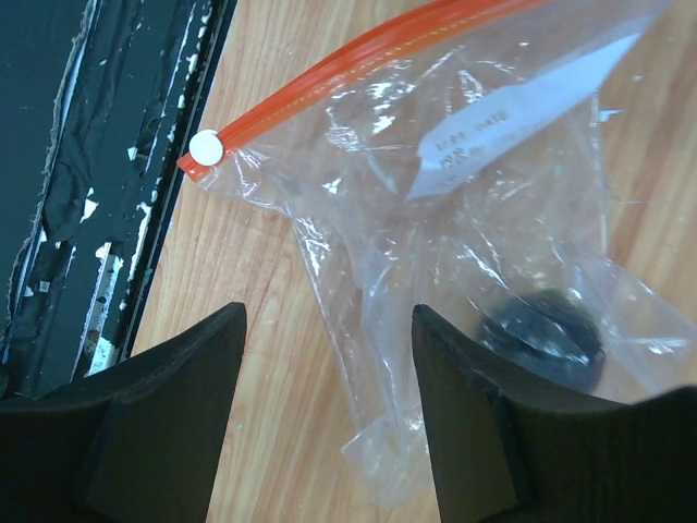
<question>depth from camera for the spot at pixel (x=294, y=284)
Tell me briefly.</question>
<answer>Along the camera's viewing axis, the spot at pixel (x=294, y=284) is 260 mm out.</answer>
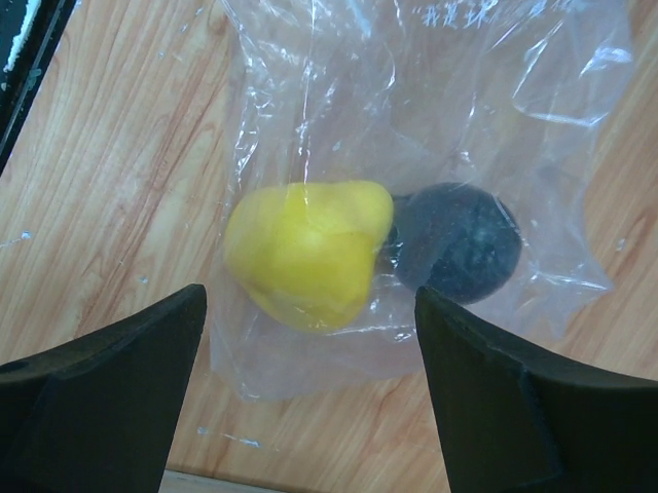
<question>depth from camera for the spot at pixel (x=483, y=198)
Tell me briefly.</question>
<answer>Along the camera's viewing axis, the spot at pixel (x=483, y=198) is 190 mm out.</answer>
